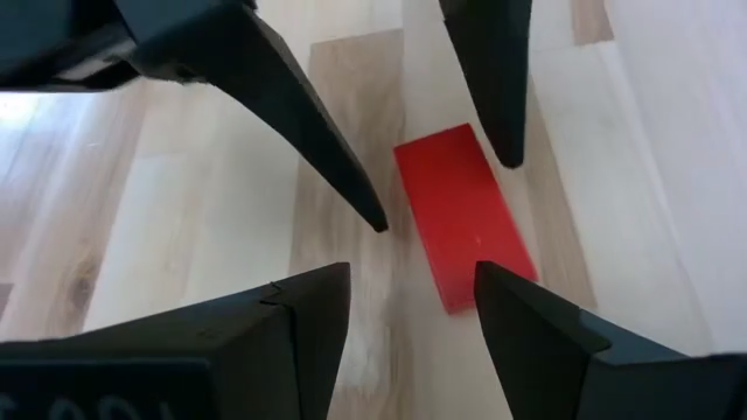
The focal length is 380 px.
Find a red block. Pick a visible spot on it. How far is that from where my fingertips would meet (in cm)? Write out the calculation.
Where the fingertips would meet: pixel (412, 280), depth ≈ 11.0 cm
Red block: pixel (468, 229), depth ≈ 11.9 cm
Forward = object depth - fingertip depth = 11.9 - 11.0 = 0.9 cm
Right of the fingertips ≈ 1.9 cm
Down from the fingertips ≈ -1.4 cm
Straight-line distance = √(forward² + right² + down²) = √(0.9² + 1.9² + (-1.4)²) = 2.5 cm
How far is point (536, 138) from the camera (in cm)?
14.8
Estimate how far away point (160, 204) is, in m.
0.171
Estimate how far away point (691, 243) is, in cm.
12.3
